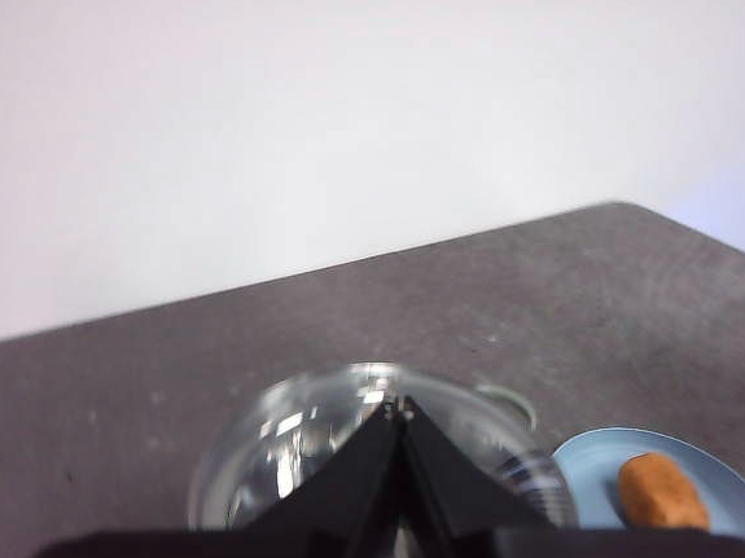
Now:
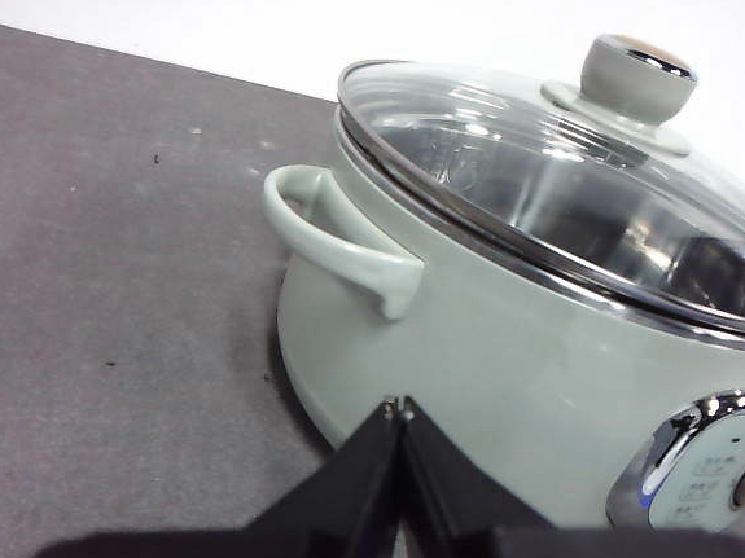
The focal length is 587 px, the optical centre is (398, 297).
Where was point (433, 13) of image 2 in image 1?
[254, 204]
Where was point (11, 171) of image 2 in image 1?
out of view
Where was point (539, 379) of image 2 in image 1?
out of view
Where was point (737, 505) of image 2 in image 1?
out of view
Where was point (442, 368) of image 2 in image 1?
out of view
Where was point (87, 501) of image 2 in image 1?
out of view
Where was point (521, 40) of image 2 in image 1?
[337, 191]
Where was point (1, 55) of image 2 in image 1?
out of view
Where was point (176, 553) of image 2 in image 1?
on the gripper
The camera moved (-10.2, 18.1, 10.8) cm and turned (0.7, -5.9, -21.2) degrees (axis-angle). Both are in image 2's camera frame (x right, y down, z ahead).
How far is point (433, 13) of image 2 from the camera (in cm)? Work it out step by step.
In image 1: (254, 204)
Lens distortion: small
With the camera's turn undone = (254, 204) rotated by (-0.7, 5.9, 21.2) degrees = (357, 179)
Disparity in y = 179 − 13 = 166 px
Pixels from centre = 179 − 297 = -118 px
Depth = (focal length × move down − pixels from centre × move ahead) ÷ disparity = (587 × 18.1 − (-118) × 10.8) ÷ 166 = (10624.7 − (-1274.4)) ÷ 166 = 11899.1 ÷ 166 = 71.7 cm
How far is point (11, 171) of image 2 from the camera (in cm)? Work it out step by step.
In image 1: out of view, so can't triangulate
Depth ≈ 40.0 cm
